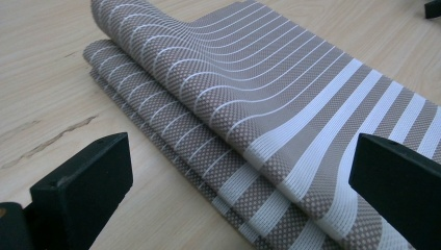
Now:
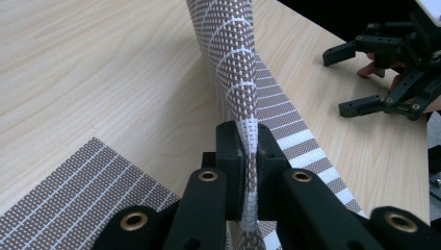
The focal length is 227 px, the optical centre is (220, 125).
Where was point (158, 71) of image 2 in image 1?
out of view
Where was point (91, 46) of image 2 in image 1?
out of view
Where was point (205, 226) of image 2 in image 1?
on the gripper
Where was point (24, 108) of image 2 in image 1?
out of view
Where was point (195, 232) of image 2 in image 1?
on the gripper
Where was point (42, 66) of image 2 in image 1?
out of view
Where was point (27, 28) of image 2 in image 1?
out of view
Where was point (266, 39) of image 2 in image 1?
out of view
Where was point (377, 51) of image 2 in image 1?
out of view
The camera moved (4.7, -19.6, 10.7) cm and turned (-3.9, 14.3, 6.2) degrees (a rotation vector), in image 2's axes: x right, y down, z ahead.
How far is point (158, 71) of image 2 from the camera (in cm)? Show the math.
Match in image 1: out of view, so can't triangulate
Depth by eye ~ 23.9 cm
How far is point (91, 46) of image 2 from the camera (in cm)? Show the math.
Match in image 1: out of view, so can't triangulate
Depth by eye ~ 23.4 cm
